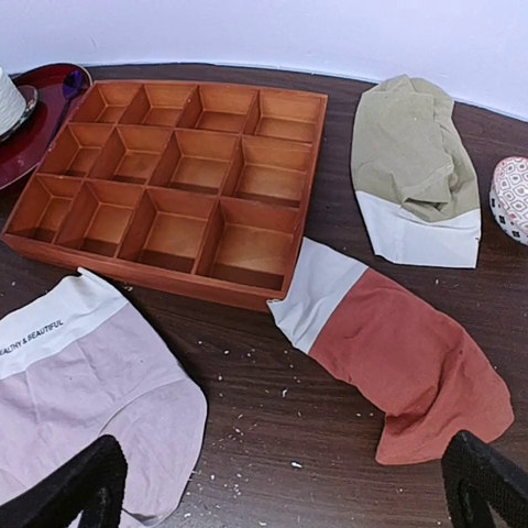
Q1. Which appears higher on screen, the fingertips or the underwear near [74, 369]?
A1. The underwear near [74, 369]

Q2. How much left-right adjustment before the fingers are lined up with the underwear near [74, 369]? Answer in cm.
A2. Left 21.1 cm

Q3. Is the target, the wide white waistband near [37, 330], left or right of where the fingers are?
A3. Left

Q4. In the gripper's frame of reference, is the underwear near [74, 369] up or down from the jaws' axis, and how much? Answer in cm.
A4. Down 14.6 cm

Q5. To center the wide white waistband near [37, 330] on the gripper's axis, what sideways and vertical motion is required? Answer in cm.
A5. Left 26.8 cm / down 12.1 cm

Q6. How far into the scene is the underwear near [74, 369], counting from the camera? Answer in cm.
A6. 33.3 cm

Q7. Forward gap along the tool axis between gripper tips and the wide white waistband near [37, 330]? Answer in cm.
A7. 22.9 cm

